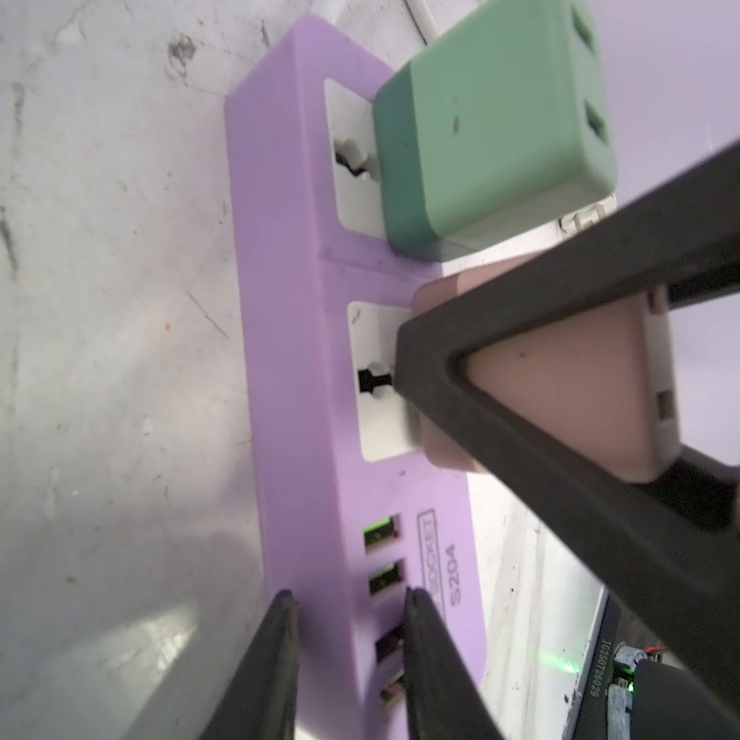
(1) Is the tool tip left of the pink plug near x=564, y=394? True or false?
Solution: True.
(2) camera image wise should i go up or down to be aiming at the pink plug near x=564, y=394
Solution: up
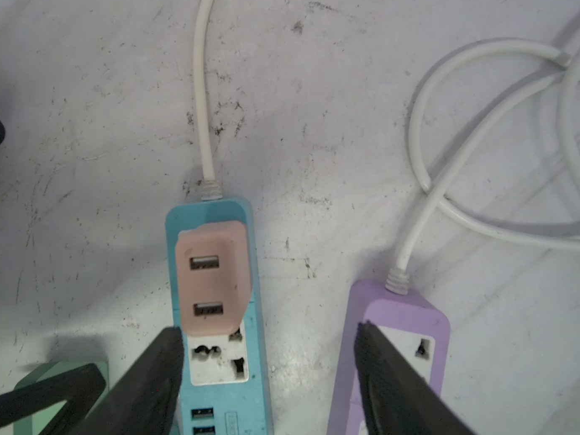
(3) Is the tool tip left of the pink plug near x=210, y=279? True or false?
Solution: False.
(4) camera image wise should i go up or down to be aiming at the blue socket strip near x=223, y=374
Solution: down
